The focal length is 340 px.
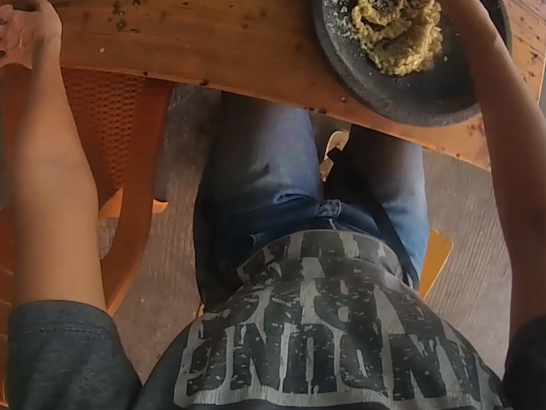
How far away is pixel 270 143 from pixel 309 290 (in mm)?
276

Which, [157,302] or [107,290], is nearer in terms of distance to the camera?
[107,290]

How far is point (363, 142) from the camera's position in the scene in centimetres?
54.1

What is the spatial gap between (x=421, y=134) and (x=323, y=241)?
7.10 inches

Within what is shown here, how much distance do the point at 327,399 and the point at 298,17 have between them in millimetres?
382

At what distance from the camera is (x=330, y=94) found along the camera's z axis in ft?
1.25

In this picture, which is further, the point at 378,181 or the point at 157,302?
the point at 157,302

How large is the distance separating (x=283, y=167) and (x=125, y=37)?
0.27 meters

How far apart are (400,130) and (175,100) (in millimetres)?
704

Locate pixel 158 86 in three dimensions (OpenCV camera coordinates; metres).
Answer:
(-0.181, -0.184, 0.492)

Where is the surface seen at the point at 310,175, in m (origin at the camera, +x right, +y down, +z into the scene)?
(0.053, -0.042, 0.485)

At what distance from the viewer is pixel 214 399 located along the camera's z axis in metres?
0.17

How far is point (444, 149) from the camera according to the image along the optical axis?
400mm

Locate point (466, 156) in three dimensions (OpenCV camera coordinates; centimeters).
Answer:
(25.7, -6.7, 40.3)

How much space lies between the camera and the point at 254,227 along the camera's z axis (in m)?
0.45

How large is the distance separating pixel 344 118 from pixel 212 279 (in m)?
0.25

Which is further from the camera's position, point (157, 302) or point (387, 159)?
point (157, 302)

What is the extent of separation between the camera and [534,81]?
1.228ft

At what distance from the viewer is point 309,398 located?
0.568ft

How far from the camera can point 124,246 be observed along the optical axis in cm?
50.8

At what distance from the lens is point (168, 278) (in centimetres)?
100.6
